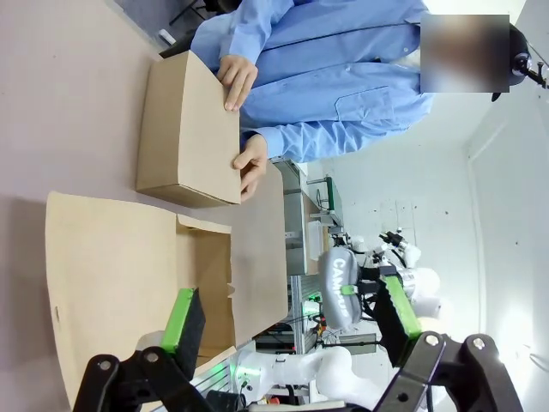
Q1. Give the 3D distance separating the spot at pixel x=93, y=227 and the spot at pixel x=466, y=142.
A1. 435.8 centimetres

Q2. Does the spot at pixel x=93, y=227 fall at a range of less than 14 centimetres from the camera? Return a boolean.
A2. False

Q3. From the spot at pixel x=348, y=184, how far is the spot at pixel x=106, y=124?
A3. 382.6 centimetres

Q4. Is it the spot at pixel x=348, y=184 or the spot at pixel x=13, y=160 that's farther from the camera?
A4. The spot at pixel x=348, y=184

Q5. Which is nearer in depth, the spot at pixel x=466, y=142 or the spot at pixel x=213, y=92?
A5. The spot at pixel x=213, y=92

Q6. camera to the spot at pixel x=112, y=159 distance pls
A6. 40.6 centimetres

